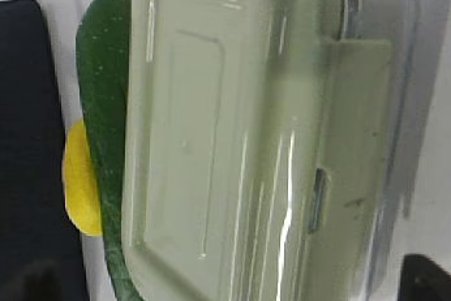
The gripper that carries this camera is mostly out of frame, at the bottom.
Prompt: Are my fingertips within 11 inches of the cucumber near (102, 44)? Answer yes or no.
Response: yes

